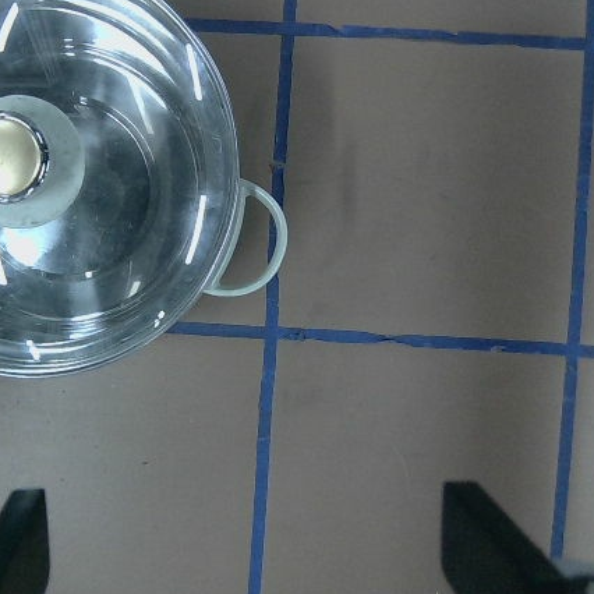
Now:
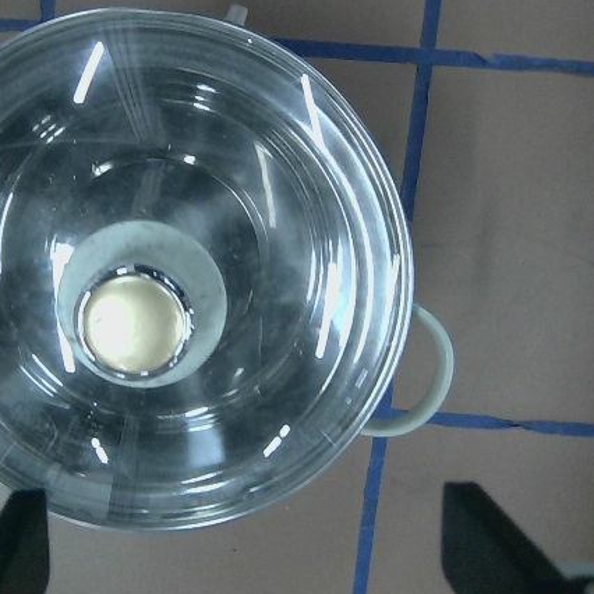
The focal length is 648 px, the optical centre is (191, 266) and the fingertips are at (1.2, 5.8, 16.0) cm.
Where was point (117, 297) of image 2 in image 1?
out of view
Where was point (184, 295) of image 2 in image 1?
[44, 142]
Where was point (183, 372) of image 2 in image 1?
[50, 210]
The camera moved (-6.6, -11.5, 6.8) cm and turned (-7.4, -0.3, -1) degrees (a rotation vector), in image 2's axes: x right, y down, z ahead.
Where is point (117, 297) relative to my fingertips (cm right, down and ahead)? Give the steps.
In image 1: out of view, so can't triangulate
Depth ~ 23.5 cm
Right of the camera = (x - centre x) * depth / focal length = (117 - 191) * 23.5 / 648 = -2.7 cm
Down from the camera = (y - centre y) * depth / focal length = (297 - 266) * 23.5 / 648 = 1.1 cm
Offset = (right, down, depth) - fingertips = (-2.7, 1.1, 23.5) - (1.2, 5.8, 16.0) = (-3.9, -4.7, 7.5) cm
Between the fingers? no
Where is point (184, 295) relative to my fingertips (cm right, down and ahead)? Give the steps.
In image 1: (44, 142)
Lens distortion: small
With the camera's turn undone = (44, 142) rotated by (7.4, 0.3, 1) degrees = (46, 50)
Disparity in y = 50 - 295 = -245 px
Pixels from centre = 50 - 266 = -216 px
Depth = (focal length * move down - pixels from centre * move ahead) / disparity = (648 * (-11.5) - (-216) * 6.8) / (-245) = (-7452 - (-1468.8)) / (-245) = -5983.2 / (-245) = 24.4 cm
Right of the camera = (x - centre x) * depth / focal length = (184 - 191) * 24.4 / 648 = -0.3 cm
Down from the camera = (y - centre y) * depth / focal length = (295 - 266) * 24.4 / 648 = 1.1 cm
Offset = (right, down, depth) - fingertips = (-0.3, 1.1, 24.4) - (1.2, 5.8, 16.0) = (-1.5, -4.7, 8.4) cm
Between the fingers? no
